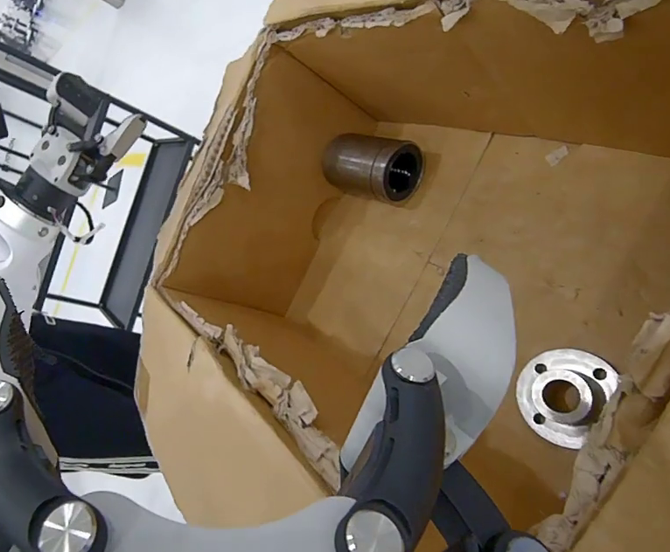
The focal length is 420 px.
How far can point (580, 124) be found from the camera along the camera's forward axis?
0.949 ft

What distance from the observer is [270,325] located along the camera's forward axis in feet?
1.317

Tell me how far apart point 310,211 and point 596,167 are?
23.2 centimetres

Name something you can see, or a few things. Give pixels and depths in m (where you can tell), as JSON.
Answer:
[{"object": "silver flange ring", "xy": [565, 396]}, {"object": "dark metal cylinder", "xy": [373, 169], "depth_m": 0.363}]

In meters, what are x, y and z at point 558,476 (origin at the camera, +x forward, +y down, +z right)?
(0.285, 0.122, 0.133)

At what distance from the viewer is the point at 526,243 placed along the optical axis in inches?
12.84

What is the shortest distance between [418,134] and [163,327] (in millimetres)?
288

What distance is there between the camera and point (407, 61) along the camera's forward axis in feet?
0.937

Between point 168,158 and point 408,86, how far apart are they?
1.371 metres

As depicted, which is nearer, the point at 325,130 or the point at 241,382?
the point at 241,382

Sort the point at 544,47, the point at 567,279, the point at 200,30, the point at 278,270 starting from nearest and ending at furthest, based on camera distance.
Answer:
the point at 544,47 < the point at 567,279 < the point at 278,270 < the point at 200,30

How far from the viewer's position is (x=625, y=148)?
0.299 meters

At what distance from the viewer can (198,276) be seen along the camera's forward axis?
0.376 meters

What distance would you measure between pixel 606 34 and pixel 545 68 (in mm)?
50

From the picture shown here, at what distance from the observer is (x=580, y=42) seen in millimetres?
207

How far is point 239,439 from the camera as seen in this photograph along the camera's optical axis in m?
0.240

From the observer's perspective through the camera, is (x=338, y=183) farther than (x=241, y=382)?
Yes

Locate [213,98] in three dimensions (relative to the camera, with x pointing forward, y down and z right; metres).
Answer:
(2.110, -0.934, -0.646)
